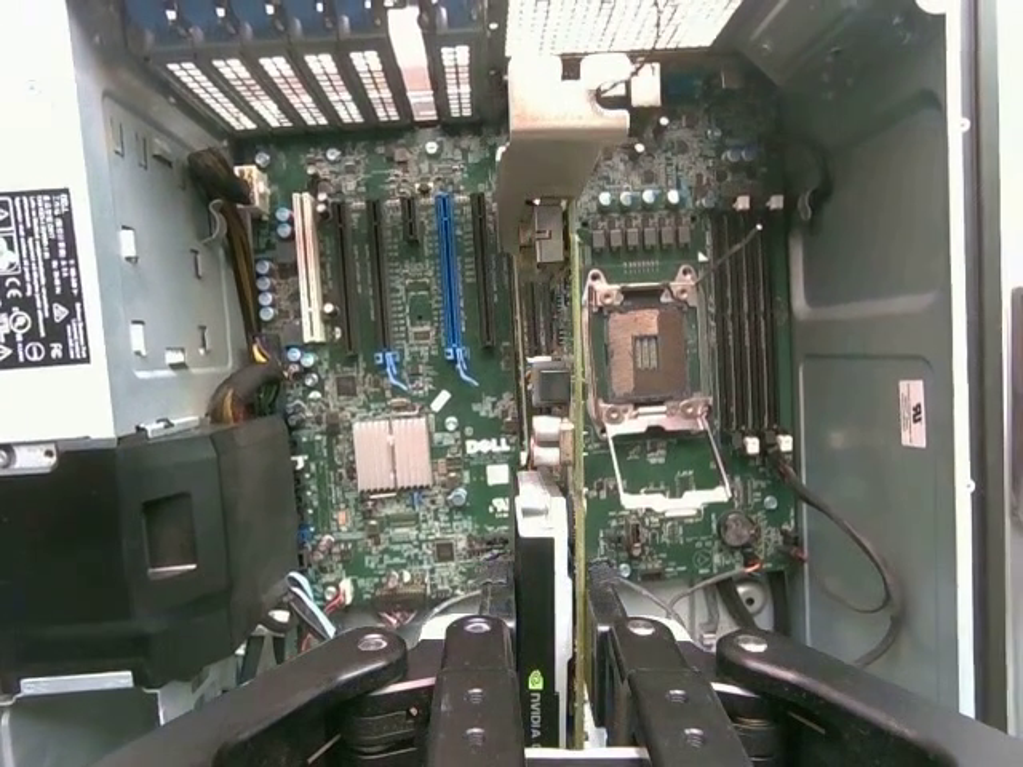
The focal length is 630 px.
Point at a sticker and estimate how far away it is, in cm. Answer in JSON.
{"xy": [40, 275], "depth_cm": 22.9}
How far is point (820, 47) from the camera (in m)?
0.290
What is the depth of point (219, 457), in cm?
26.9
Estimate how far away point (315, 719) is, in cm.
8.8
